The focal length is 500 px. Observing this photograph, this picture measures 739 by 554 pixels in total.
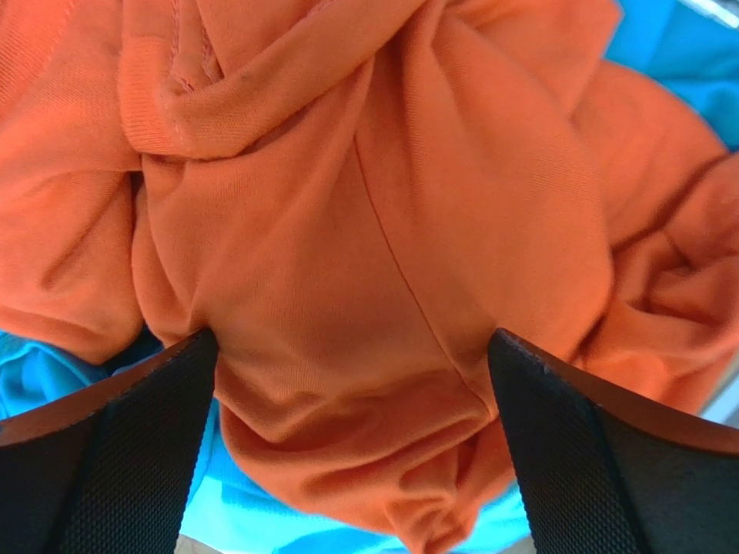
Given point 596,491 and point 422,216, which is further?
point 422,216

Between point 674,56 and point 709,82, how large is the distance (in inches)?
0.52

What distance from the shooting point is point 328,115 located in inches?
4.93

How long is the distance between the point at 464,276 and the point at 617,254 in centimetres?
6.0

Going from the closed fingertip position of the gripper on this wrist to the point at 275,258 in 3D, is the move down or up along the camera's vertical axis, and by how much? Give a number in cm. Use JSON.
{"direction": "up", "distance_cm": 2.1}

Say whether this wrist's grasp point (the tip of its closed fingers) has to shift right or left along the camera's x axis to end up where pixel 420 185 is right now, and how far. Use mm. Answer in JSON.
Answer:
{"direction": "right", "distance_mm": 18}

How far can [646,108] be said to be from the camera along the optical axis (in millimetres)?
151

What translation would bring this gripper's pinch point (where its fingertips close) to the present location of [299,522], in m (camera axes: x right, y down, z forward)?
(-0.020, 0.069, 0.022)

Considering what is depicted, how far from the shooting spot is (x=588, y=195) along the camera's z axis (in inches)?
5.55

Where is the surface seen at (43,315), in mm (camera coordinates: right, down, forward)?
(-100, 12, 148)

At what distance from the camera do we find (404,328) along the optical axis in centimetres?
14.2

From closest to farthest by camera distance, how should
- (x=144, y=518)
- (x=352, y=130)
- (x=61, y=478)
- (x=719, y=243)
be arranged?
(x=61, y=478) → (x=144, y=518) → (x=352, y=130) → (x=719, y=243)

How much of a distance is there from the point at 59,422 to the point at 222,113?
7.6 centimetres

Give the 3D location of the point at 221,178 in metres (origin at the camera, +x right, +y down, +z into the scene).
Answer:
(-0.038, -0.025, 0.127)

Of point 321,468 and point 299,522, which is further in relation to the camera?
point 299,522

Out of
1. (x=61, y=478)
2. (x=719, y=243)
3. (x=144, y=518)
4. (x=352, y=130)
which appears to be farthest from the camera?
(x=719, y=243)

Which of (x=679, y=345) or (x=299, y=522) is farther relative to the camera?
(x=299, y=522)

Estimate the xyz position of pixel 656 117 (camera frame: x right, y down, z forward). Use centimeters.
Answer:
(8.7, -4.9, 15.2)

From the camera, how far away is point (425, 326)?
14.3 centimetres

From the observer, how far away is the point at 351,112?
0.13 metres

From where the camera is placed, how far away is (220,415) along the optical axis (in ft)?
0.50

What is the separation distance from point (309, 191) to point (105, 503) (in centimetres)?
8.2

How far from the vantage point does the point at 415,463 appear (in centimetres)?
14.6

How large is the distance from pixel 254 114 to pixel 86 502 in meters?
0.09

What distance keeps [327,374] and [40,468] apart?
3.16 inches

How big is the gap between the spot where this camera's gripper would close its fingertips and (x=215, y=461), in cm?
7.1

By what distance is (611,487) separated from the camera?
7.9 centimetres
